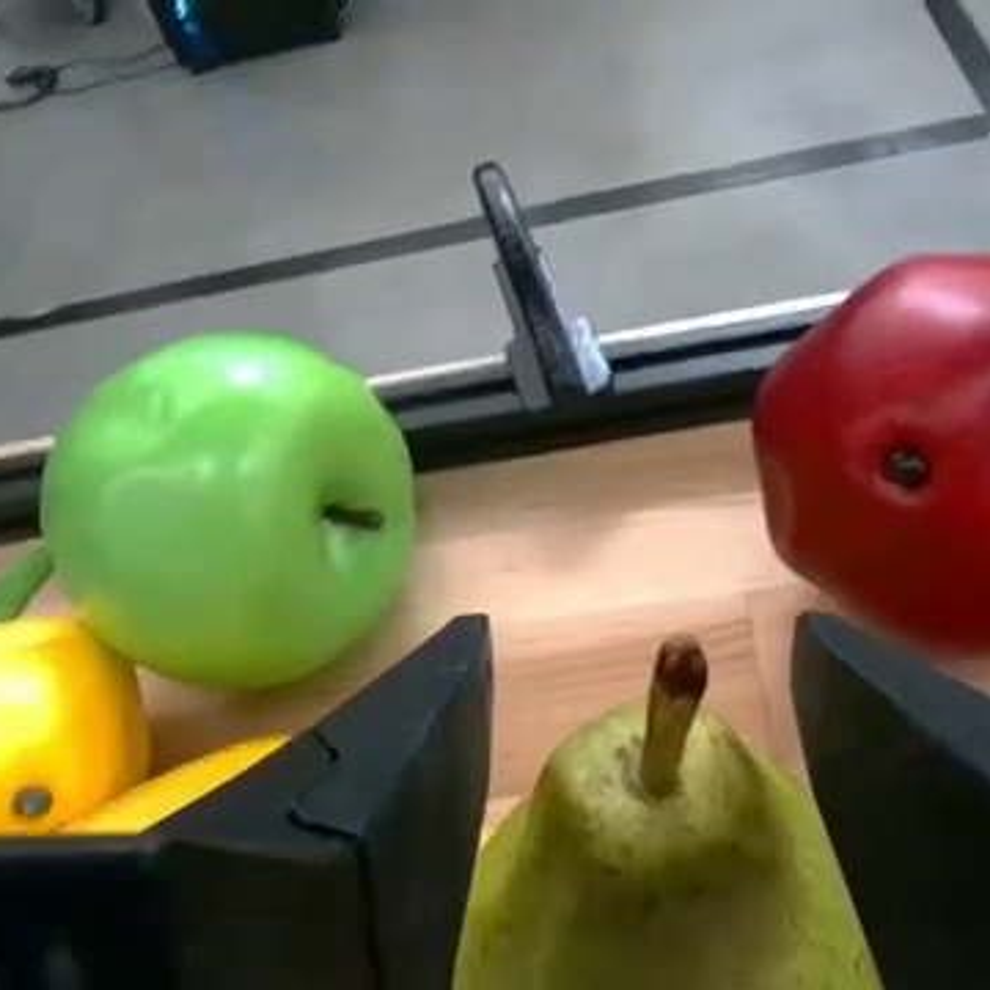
How much do the fingers need to go left or right to get in line with the red apple at pixel (969, 452)?
It comes to 57 millimetres right.
How much do the fingers need to go left or right to get in line with the green apple at pixel (226, 510)?
It comes to 79 millimetres left.
How much do the fingers need to go left or right to get in line with the lemon at pixel (15, 721)?
It comes to 122 millimetres left.
How far is the red apple at pixel (969, 452) from the tool's pointing line, up or down, in the wrist camera image?
9 millimetres up.
What about the pear at pixel (669, 867), within 40 millimetres of the jaw tips?
Yes.
How should the TCP move vertically in its camera image, up or down, to point straight at the lemon at pixel (15, 721)?
Down, in the camera frame.
